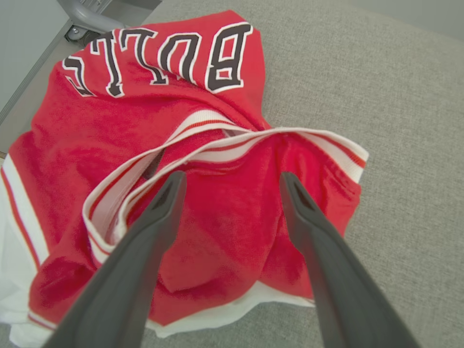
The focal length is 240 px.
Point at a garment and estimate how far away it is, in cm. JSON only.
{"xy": [134, 120], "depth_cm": 16.0}
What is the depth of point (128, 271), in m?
0.062
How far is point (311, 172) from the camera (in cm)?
12.9
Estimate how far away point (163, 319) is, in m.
0.113
